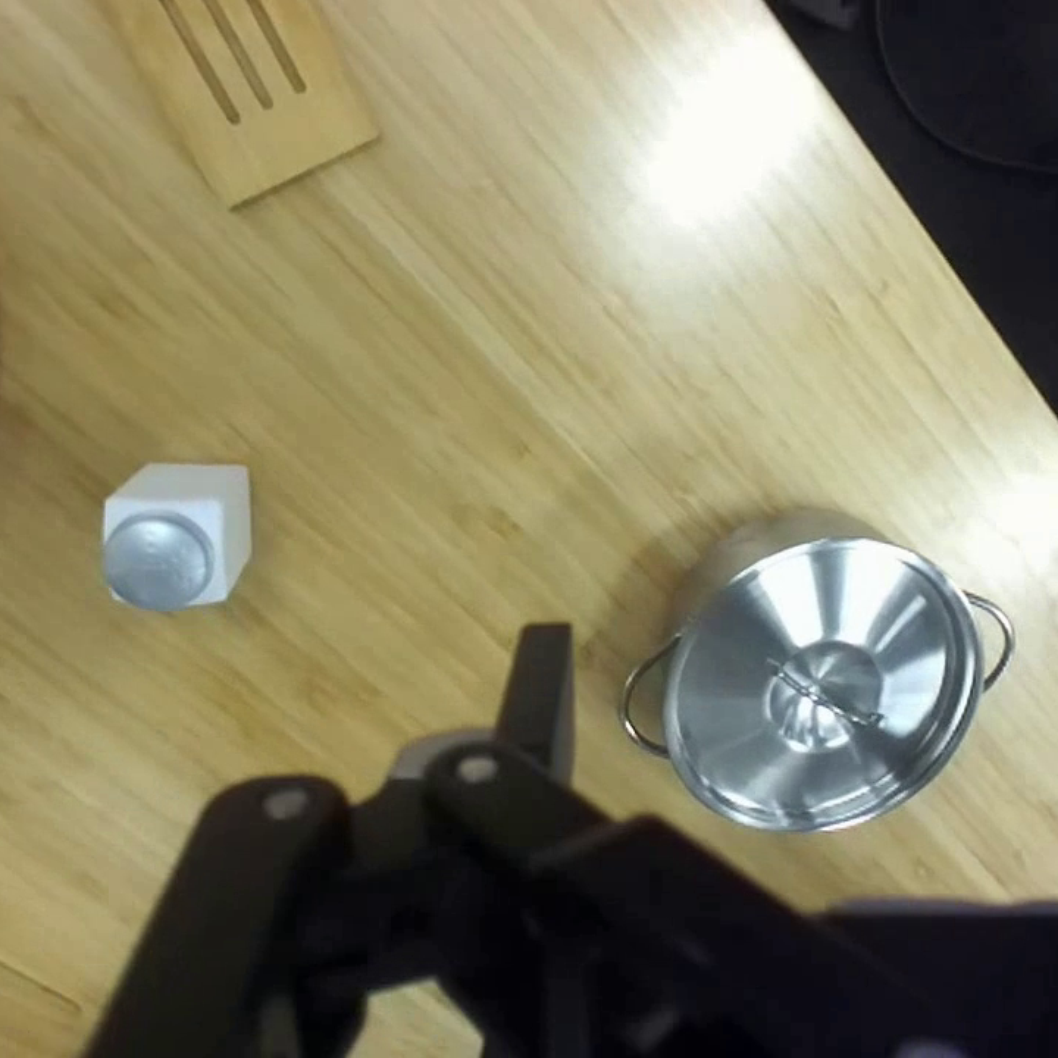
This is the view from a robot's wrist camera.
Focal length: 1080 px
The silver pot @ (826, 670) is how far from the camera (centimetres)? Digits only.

38.9

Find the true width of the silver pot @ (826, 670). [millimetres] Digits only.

122

